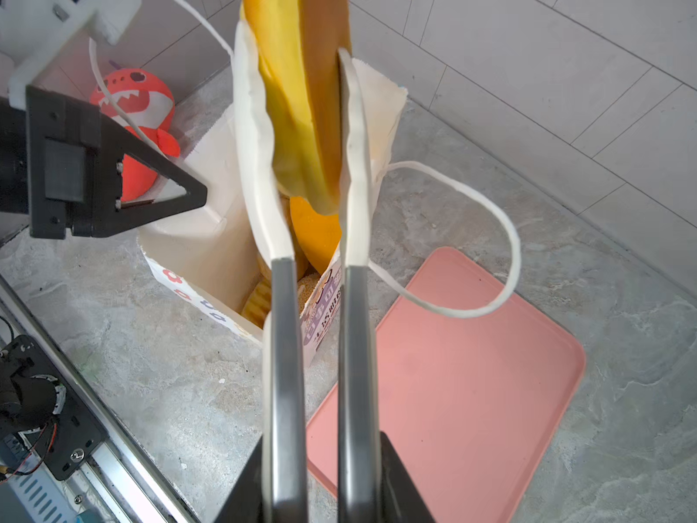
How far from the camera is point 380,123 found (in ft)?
0.804

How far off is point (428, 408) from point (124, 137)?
0.438 meters

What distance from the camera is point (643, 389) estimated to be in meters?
0.463

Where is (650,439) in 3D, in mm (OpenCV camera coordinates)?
(425, 235, 440)

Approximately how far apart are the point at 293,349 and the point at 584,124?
58.6 cm

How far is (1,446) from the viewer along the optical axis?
13.01 inches

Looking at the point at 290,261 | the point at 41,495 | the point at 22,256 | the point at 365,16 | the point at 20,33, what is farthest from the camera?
the point at 365,16

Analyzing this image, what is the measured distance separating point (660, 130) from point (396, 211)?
0.346 metres

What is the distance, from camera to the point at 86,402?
0.372m

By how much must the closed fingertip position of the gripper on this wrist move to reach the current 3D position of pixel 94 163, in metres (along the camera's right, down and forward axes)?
(-0.138, -0.110, 0.072)

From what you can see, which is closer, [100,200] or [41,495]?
[100,200]

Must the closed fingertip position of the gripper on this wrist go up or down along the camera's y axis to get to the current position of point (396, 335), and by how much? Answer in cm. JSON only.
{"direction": "down", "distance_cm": 5.0}

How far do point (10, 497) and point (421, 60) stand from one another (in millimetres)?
872

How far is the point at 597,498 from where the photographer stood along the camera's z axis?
0.405 meters

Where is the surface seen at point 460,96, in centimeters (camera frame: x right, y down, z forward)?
(19.8, -27.5, 57.3)

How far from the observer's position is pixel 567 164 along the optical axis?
1.757 feet

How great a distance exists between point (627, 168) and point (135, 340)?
774 millimetres

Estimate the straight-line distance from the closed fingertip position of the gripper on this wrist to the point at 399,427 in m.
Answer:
0.361

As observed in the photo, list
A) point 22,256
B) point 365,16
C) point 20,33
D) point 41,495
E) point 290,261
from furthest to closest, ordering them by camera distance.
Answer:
point 365,16
point 22,256
point 41,495
point 20,33
point 290,261

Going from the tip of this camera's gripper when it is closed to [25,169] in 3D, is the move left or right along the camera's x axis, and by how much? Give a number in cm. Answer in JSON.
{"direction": "left", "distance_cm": 16.5}

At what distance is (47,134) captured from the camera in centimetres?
13.4

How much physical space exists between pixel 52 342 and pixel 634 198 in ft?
3.004

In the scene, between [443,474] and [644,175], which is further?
[644,175]

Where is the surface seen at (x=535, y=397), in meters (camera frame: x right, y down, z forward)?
(0.267, 0.186, 0.437)

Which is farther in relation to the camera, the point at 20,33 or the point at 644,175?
the point at 644,175

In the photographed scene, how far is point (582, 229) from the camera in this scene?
54.7cm

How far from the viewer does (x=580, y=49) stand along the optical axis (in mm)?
435
